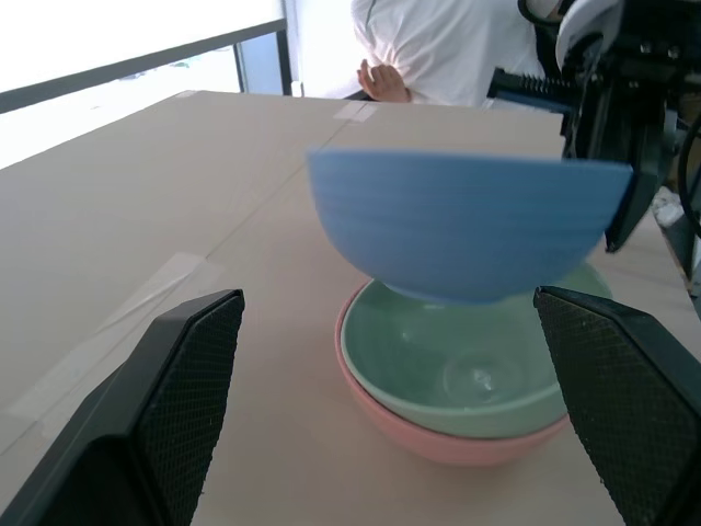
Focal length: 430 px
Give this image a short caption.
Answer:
Robot stacking colourful bowls
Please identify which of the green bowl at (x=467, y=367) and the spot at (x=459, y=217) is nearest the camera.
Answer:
The spot at (x=459, y=217).
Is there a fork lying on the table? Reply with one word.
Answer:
No
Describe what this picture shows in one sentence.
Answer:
A robot gripper on the right holds a blue bowl above a green bowl nested in a pink one on a table, with another gripper's dark jaws in the foreground and a person in a white top behind.
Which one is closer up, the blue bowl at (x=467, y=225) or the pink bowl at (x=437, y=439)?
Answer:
The blue bowl.
